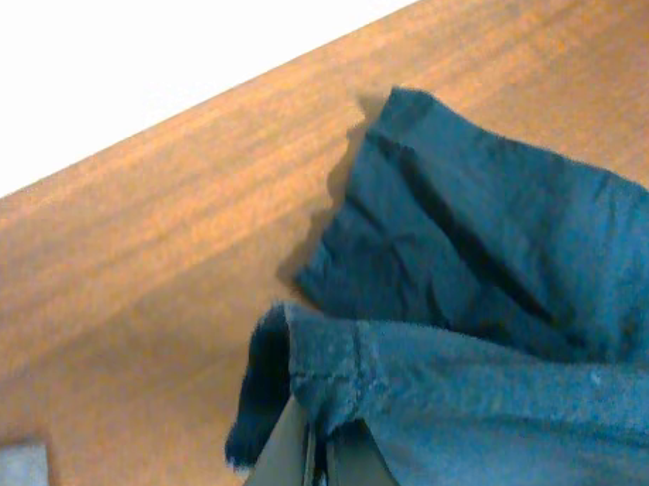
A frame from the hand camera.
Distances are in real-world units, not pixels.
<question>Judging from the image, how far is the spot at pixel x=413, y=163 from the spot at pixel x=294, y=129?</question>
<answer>The distance is about 12.2 centimeters.</answer>
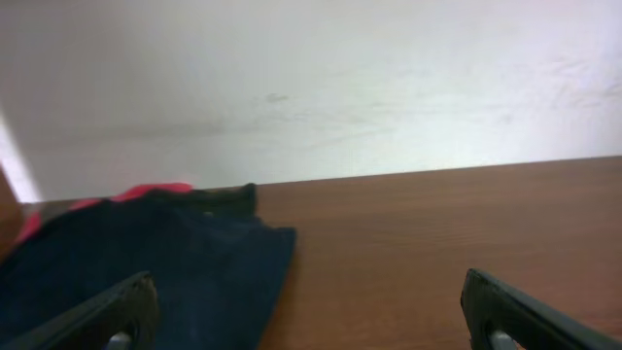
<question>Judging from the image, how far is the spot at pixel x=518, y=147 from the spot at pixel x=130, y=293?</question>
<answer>The distance is about 74.6 centimeters.</answer>
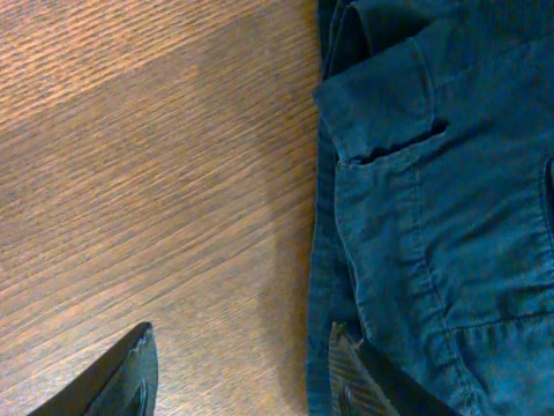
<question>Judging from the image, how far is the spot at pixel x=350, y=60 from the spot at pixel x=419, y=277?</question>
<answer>The distance is about 11.8 centimeters.</answer>
